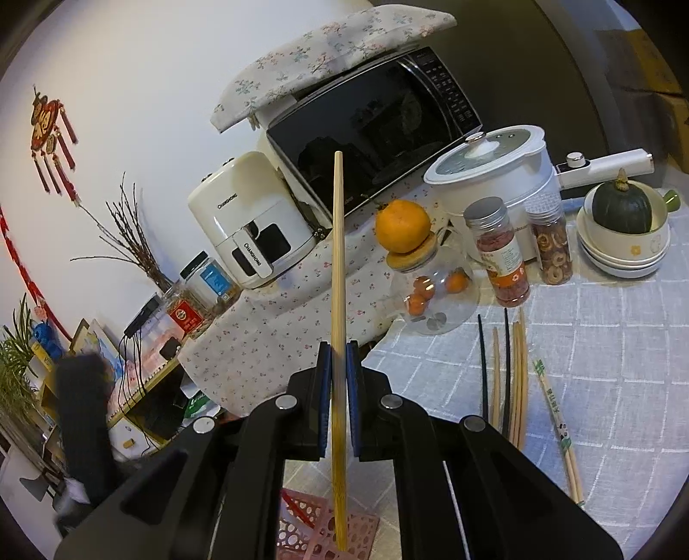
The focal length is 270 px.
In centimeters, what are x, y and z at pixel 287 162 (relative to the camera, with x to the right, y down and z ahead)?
(-10.3, -24.4, 48.0)

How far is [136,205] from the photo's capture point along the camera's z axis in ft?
2.34

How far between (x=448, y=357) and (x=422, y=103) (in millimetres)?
513

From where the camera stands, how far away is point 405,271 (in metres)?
0.37

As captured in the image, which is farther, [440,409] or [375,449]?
[440,409]

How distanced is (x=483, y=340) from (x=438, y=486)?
0.33 metres

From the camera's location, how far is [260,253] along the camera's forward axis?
1.749ft

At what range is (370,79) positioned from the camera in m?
0.43

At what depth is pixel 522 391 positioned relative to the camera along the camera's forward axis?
0.741ft

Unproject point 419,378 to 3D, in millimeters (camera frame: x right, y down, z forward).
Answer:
(111, 131, 344)

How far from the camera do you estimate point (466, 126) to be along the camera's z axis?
19.38 inches

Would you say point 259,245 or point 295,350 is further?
point 295,350

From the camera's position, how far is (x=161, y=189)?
724mm

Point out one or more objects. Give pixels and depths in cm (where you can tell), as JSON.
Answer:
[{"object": "table", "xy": [603, 344]}, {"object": "microwave", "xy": [375, 125], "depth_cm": 47.4}, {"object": "pink holder", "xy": [318, 530]}]

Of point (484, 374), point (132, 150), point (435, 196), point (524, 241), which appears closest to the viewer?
point (484, 374)

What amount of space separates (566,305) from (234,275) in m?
0.69

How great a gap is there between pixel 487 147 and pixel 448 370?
0.35m

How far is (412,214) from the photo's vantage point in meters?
0.34
